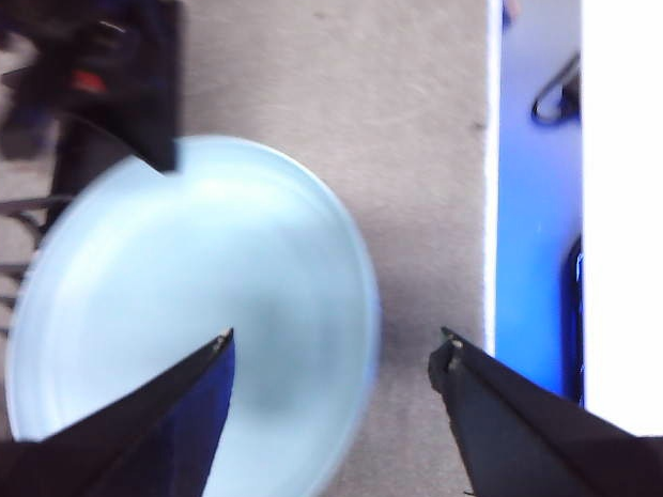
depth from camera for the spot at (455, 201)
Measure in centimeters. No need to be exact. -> approximately 30 centimeters
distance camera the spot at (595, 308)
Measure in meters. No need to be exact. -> approximately 0.29 meters
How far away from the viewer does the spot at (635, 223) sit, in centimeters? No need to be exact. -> approximately 28 centimeters
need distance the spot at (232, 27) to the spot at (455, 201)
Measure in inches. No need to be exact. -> approximately 10 inches
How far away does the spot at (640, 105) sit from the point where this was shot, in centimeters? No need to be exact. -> approximately 29 centimeters
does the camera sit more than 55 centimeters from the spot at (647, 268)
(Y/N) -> N
